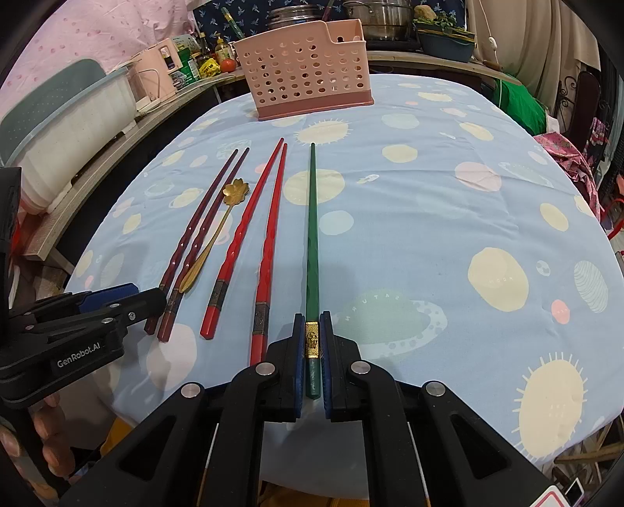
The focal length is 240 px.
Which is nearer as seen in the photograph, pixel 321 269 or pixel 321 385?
pixel 321 385

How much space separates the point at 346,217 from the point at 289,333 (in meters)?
0.090

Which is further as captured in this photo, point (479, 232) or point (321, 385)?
point (479, 232)

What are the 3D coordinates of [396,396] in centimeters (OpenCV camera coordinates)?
(2.4, 3.9, 5.9)

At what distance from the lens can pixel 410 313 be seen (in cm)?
12.1

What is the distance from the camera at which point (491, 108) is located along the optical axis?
275 mm

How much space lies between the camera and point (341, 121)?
0.271 metres

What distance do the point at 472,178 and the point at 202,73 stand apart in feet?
4.064

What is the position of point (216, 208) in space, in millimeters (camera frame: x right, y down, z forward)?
(-90, -50, 209)

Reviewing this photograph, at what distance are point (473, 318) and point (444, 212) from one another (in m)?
0.082

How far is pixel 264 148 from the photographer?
0.263 m

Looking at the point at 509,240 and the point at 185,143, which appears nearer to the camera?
the point at 509,240

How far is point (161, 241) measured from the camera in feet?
0.662

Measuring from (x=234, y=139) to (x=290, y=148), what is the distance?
0.119 metres

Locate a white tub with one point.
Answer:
(74,129)

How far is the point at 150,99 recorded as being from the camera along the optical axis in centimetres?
55.5

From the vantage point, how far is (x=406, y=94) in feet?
1.040

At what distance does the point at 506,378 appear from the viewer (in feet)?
0.280
